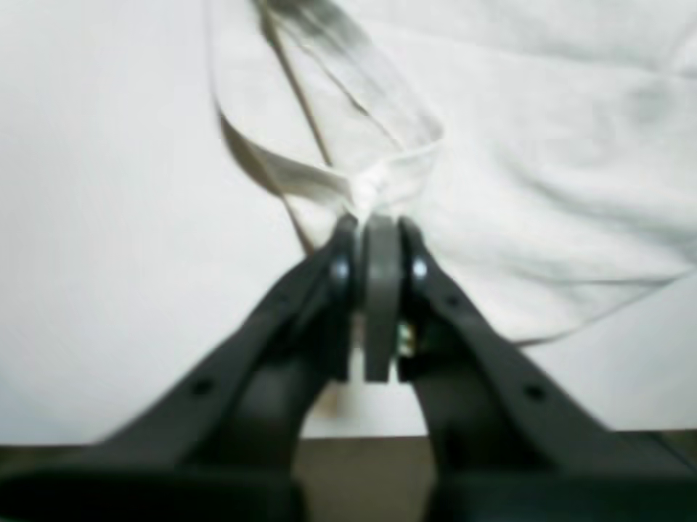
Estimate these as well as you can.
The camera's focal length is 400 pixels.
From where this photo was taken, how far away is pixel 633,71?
Roughly 5.4 in.
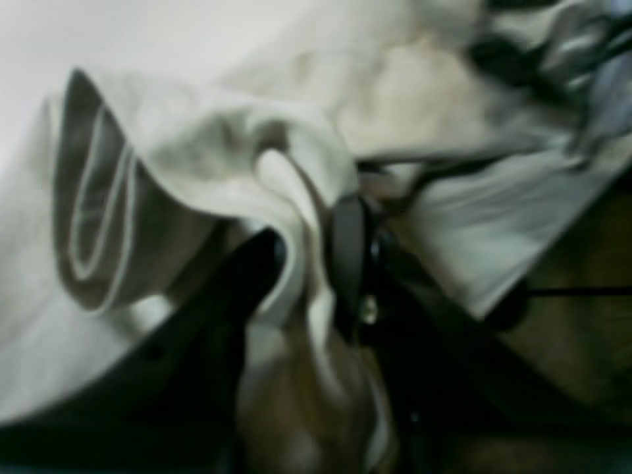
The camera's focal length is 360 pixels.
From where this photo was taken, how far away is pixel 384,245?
Roughly 3.7 in.
